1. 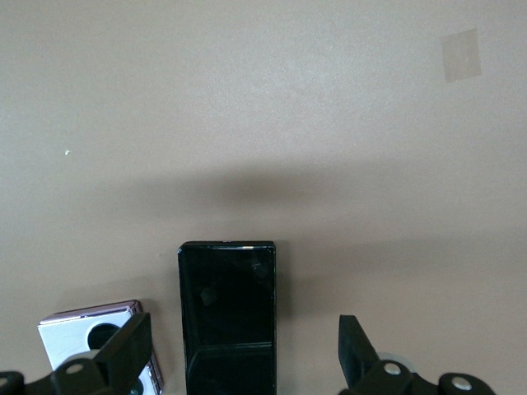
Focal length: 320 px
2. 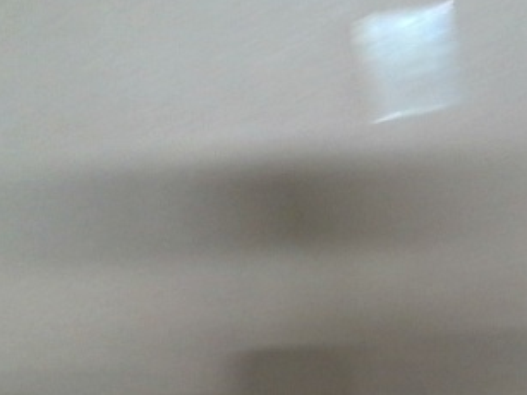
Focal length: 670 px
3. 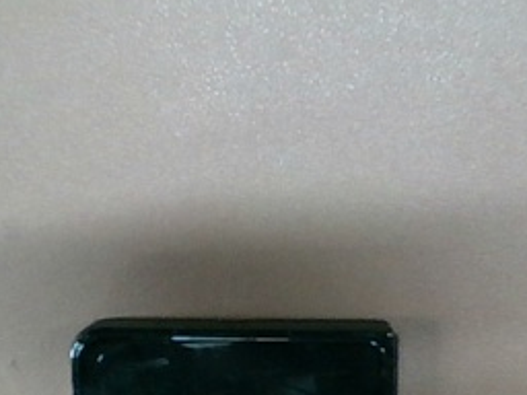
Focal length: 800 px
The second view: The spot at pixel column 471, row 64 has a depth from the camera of 19.6 cm.
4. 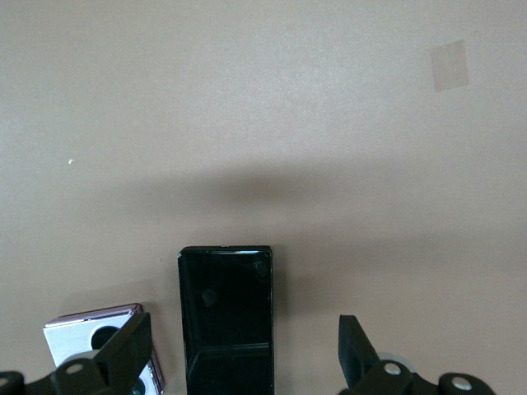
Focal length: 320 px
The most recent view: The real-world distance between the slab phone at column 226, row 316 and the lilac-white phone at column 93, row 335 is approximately 10.4 cm.
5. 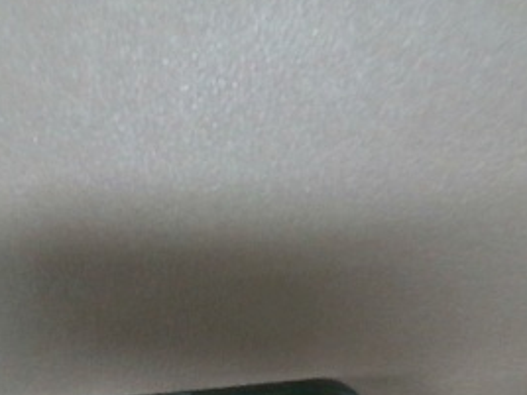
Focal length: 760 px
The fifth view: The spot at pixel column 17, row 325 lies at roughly 13.7 cm from the camera.
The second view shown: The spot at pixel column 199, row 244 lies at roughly 21.0 cm from the camera.
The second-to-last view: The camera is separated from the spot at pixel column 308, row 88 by 22.2 cm.
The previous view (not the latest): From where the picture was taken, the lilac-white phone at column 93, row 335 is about 24.4 cm away.
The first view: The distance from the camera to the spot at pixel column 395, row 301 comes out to 24.4 cm.
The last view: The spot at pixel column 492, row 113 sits 13.9 cm from the camera.
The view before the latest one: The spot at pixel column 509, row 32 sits 21.2 cm from the camera.
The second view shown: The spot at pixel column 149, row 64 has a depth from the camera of 20.4 cm.
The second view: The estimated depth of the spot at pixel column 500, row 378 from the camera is 20.7 cm.
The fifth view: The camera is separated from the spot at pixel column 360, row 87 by 13.8 cm.
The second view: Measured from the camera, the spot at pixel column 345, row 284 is 20.8 cm away.
